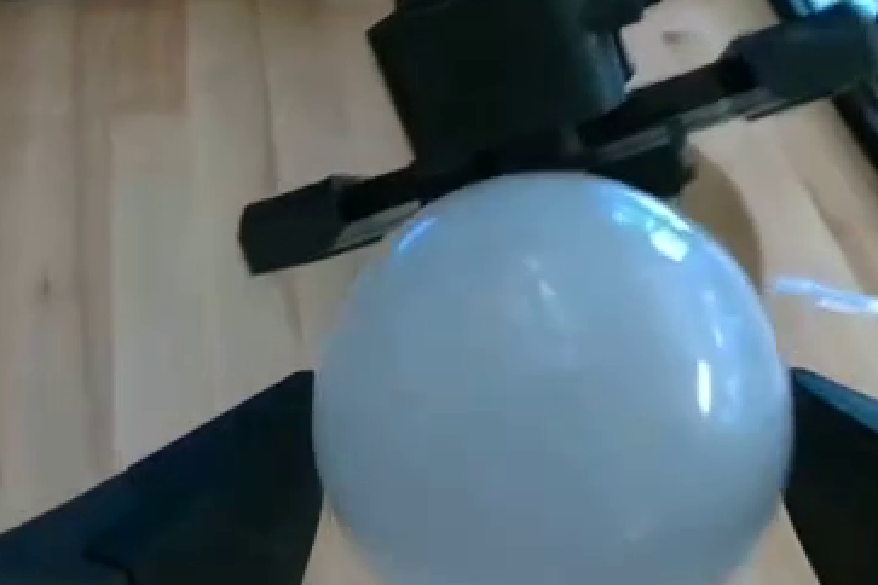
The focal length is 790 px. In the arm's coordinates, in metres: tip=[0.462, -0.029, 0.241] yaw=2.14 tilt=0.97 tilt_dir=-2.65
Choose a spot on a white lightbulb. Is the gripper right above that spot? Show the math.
White lightbulb: at (538, 424)
Spot straight below the gripper: (557, 403)
Gap right in the image ≈ -0.006 m
Gap up in the image ≈ -0.011 m
Image right, in the arm's axes = (cos(yaw), sin(yaw)) = (cos(2.14), sin(2.14)) = (-0.539, 0.842)
Image up, in the arm's axes = (-sin(yaw), cos(yaw)) = (-0.842, -0.539)
Move = gap right * image right + gap up * image up = -0.006 * (-0.539, 0.842) + (-0.011) * (-0.842, -0.539) = (0.012, 0.001) m
Goal = tip + move = (0.462, -0.029) + (0.012, 0.001) = (0.474, -0.028) m
Distance to move = sqrt(0.012^2 + 0.001^2) = 0.012 m
Lined up (within 0.02 m)? 0.012 < 0.02, so yes
